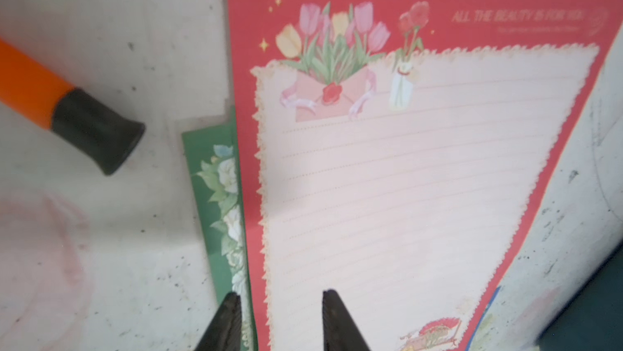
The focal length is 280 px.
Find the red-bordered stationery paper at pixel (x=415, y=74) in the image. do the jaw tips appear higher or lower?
lower
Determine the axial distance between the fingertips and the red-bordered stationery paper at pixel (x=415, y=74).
approx. 4.4 centimeters
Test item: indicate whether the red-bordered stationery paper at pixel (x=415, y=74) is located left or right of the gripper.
right
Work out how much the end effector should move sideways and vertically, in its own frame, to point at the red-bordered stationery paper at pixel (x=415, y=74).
right: 5.0 centimeters and up: 6.5 centimeters
